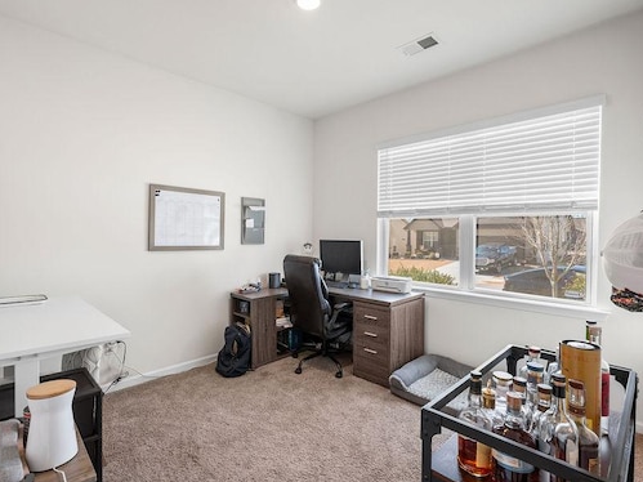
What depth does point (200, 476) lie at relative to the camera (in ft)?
5.85

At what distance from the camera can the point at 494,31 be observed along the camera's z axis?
2.50 meters

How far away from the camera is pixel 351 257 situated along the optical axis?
367cm

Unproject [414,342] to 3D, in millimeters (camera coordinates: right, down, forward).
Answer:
(851, 936, 3156)

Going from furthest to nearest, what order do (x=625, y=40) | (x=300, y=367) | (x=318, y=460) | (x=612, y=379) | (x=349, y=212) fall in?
(x=349, y=212) > (x=300, y=367) > (x=625, y=40) > (x=318, y=460) > (x=612, y=379)

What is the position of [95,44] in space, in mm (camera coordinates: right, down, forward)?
(-1771, -1539, 2589)

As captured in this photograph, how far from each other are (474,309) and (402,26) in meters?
2.30

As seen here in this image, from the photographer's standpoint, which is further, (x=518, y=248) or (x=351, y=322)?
(x=351, y=322)

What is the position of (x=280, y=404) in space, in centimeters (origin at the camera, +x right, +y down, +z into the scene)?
(-32, 124, 256)

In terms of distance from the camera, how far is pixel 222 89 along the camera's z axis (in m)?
3.41

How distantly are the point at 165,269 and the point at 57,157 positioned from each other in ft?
3.90

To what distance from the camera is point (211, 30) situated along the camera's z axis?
8.00ft

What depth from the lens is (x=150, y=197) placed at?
2907 millimetres

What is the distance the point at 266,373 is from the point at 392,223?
199 centimetres

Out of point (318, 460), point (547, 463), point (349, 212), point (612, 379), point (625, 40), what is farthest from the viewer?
point (349, 212)

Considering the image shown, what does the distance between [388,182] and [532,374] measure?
2782 millimetres

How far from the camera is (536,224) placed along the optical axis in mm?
2774

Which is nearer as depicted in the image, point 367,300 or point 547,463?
point 547,463

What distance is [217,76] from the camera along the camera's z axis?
10.3 feet

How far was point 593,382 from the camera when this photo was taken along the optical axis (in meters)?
0.93

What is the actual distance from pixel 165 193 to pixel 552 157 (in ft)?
10.4

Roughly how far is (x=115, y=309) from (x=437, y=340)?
2835 mm
